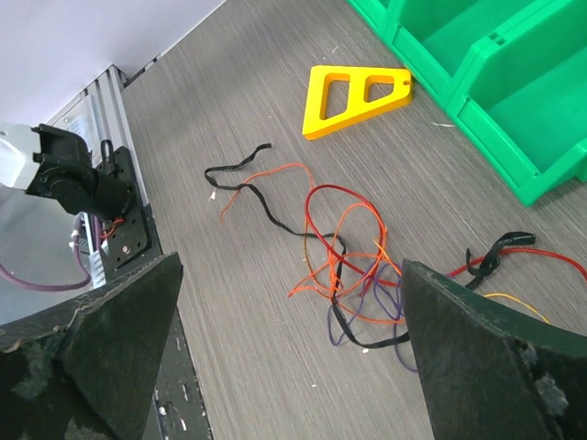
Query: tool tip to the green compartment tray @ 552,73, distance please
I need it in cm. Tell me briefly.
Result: approx 36.7 centimetres
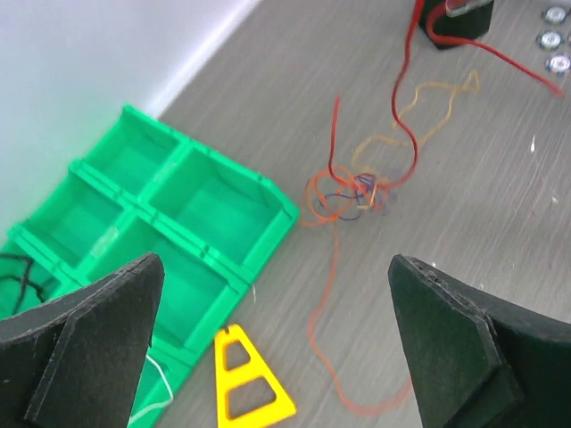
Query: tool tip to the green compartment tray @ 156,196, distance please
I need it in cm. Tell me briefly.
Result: approx 41.9 centimetres
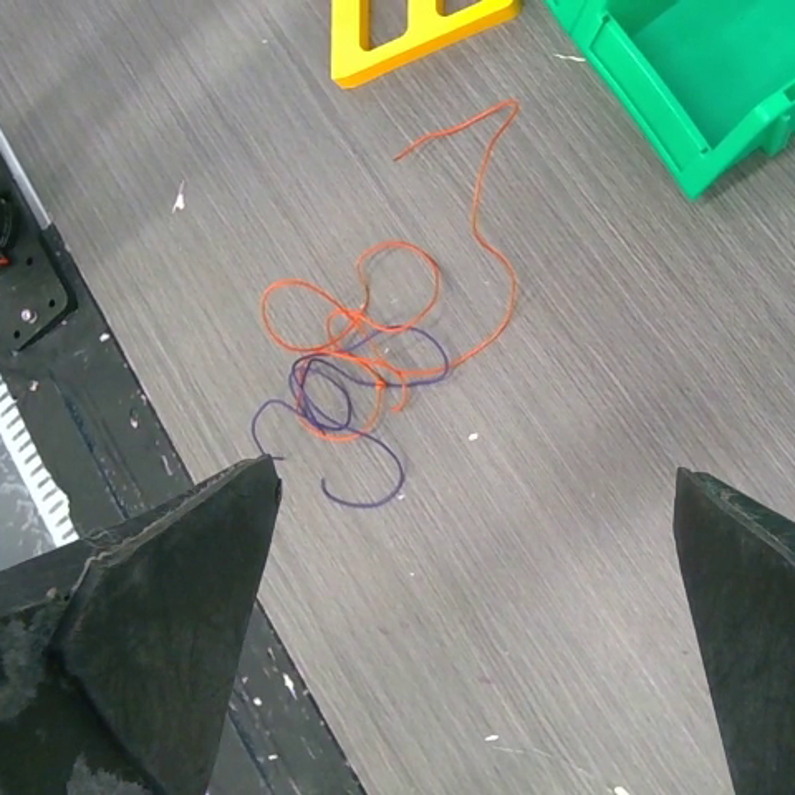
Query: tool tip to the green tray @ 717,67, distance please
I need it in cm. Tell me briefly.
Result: approx 36.5 centimetres
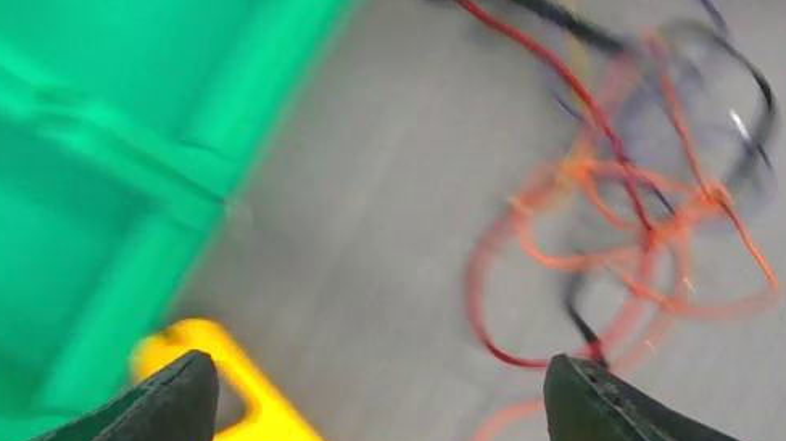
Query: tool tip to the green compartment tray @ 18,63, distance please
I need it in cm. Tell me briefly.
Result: approx 18.4 centimetres
